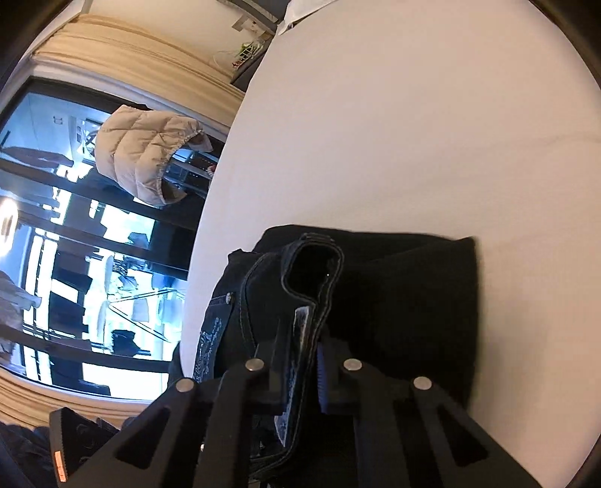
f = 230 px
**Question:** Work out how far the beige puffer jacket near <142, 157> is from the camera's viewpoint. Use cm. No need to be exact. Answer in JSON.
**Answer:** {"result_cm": 93}

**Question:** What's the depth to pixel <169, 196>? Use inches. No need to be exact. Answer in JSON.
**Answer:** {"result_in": 48}

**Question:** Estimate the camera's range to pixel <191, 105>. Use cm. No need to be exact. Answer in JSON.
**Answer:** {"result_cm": 130}

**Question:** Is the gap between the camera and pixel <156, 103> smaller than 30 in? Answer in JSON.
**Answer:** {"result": false}

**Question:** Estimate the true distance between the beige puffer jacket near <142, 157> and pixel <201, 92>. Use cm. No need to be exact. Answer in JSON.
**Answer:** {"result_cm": 86}

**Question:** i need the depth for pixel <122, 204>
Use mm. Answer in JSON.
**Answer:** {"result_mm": 1203}

